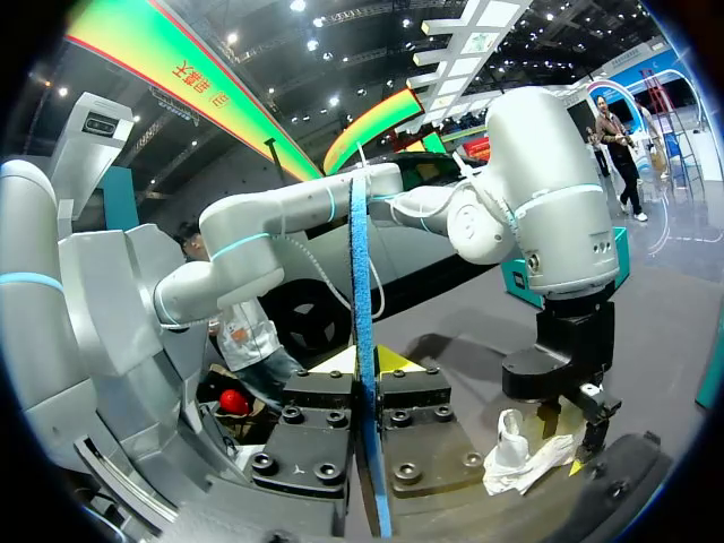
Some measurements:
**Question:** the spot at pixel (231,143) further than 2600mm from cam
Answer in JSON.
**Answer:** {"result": true}

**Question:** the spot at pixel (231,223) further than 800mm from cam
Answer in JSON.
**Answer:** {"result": false}

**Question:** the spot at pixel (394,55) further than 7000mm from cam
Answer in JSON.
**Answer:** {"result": false}

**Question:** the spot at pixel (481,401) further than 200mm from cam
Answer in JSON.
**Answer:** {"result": true}

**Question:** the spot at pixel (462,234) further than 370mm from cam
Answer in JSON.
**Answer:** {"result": false}

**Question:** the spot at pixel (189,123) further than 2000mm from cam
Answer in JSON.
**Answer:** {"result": true}

